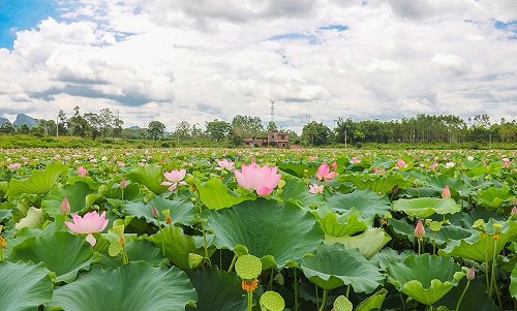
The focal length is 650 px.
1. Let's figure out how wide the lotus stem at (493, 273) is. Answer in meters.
Approximately 0.010 meters
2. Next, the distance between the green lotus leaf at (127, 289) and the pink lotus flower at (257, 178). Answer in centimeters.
Approximately 88.0 centimeters
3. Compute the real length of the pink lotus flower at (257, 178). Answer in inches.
Approximately 8.5 inches
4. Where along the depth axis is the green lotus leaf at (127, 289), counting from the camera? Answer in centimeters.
Approximately 262.6 centimeters
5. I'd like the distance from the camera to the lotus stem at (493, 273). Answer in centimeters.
Approximately 318.3 centimeters
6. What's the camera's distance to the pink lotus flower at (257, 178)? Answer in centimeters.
Approximately 318.5 centimeters
